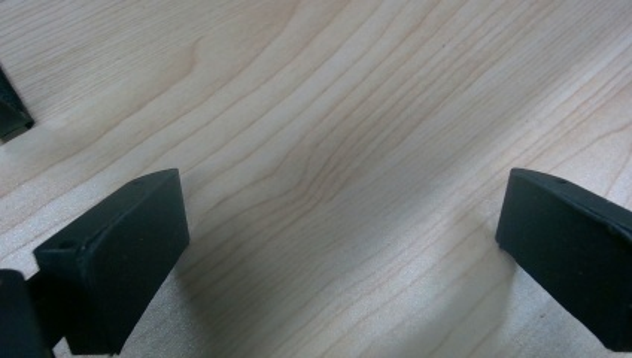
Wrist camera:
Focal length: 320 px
At what distance from the camera does point <88, 126> appear in millimeters? Answer: 142
I'd like the distance from the camera to the wooden table seen at <336, 149>. (Unit: millimeters)
Answer absent if you can't see it. Answer: 142
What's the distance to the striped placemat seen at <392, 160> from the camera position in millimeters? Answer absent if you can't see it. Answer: absent
